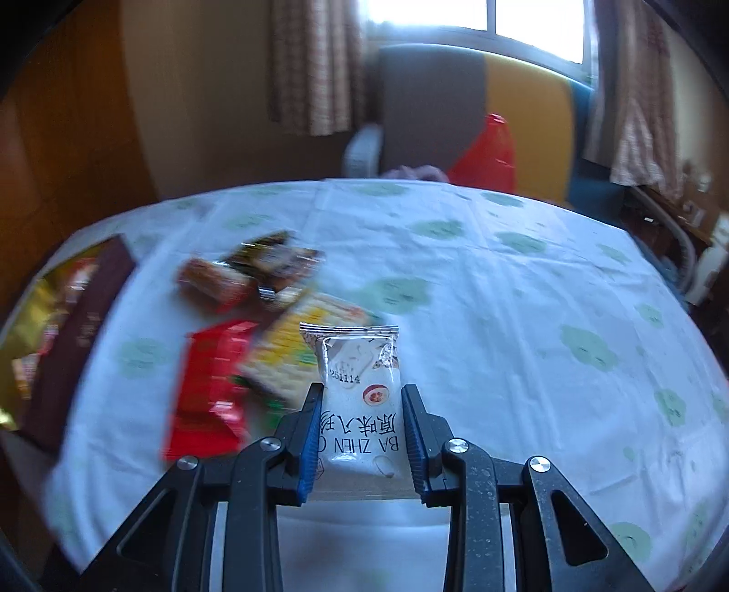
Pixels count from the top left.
How far is the white snack packet at (358, 387) from the red packet at (211, 387)? A rough figure will do. Say it as you would aloud.
Answer: eleven centimetres
How long would a straight line from the yellow cracker packet at (291, 359) to the red bag at (490, 150) be? A rough figure will do. Say it as you would aloud.
Answer: sixty-three centimetres
I need the actual distance from the spot at pixel (439, 158) to the spot at pixel (521, 200), not the on-screen one. A rough figure will do. Say it as you would aloud.
Answer: sixty-two centimetres
The red packet at (211, 387) is how far from the camera? A rough figure will do. Say it as you would aloud.
Answer: sixteen centimetres
Can you tell how far the yellow cracker packet at (291, 359) is from the camera? A rough figure will do. Say it as you would aloud.
Answer: seventeen centimetres
How long would a straight line from the spot at pixel (204, 278) to the spot at pixel (482, 141) be? A rough figure will do. Say it as you would aloud.
Answer: sixty-four centimetres
The white snack packet at (358, 387) or the red bag at (490, 150): which one is nearer the camera?
Answer: the white snack packet
What's the distance to the spot at pixel (439, 158) from the camera position? A rough figure will do. Say it as you would aloud.
Answer: eighty-six centimetres
